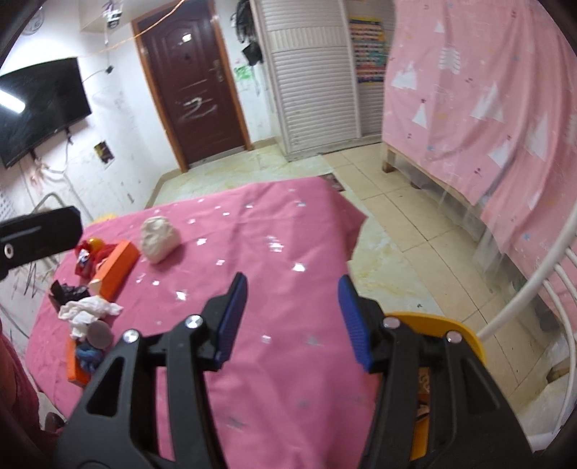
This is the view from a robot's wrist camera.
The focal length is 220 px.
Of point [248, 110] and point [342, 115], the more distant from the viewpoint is point [248, 110].
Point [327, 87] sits 5 feet from the camera.
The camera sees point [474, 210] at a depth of 3 feet.
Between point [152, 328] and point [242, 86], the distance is 8 feet.
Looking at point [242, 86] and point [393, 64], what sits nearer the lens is point [393, 64].
